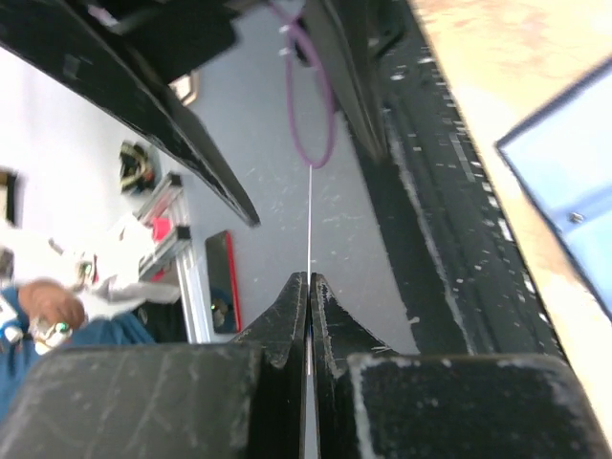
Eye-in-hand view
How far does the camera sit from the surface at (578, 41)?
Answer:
25.3 centimeters
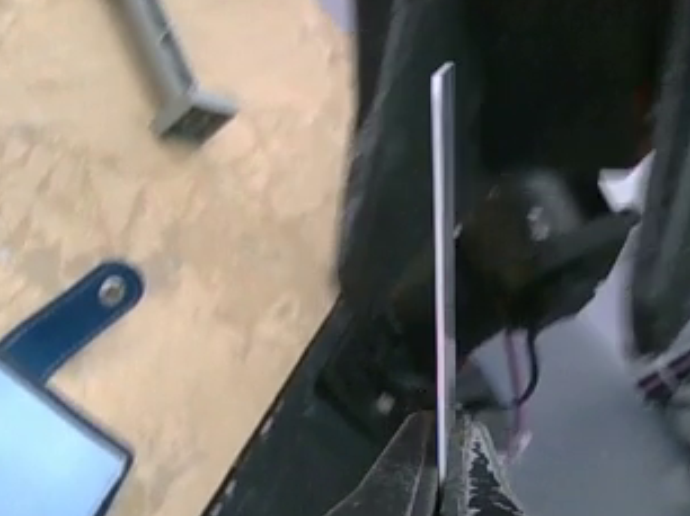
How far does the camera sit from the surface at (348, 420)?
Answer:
45.2 centimeters
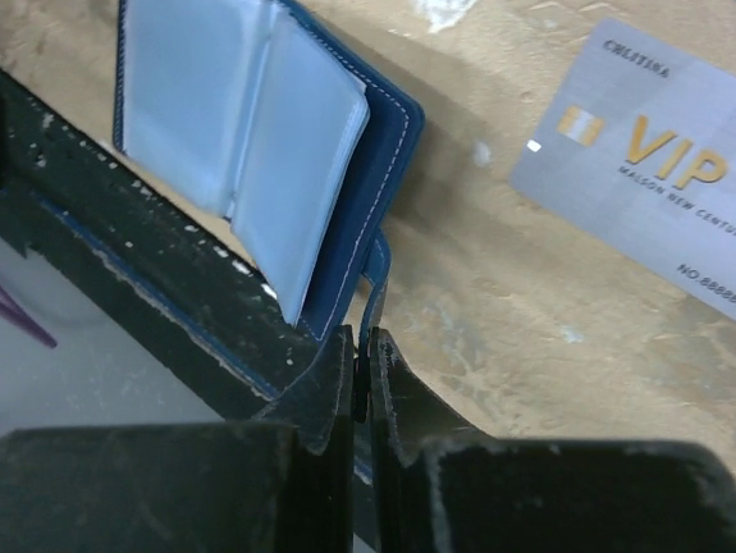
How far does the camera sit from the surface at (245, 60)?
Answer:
18.1 centimeters
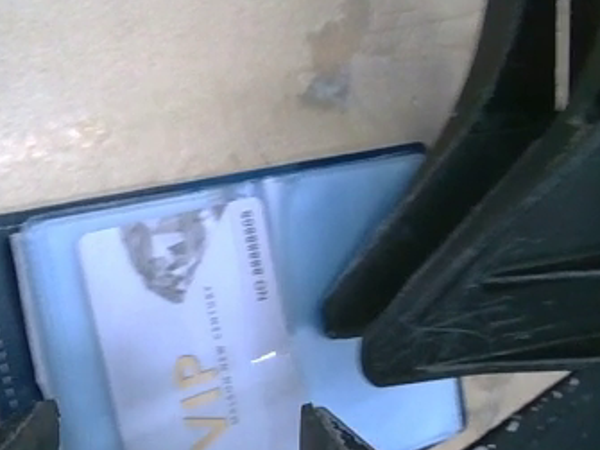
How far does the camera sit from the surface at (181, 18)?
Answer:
19.7 centimeters
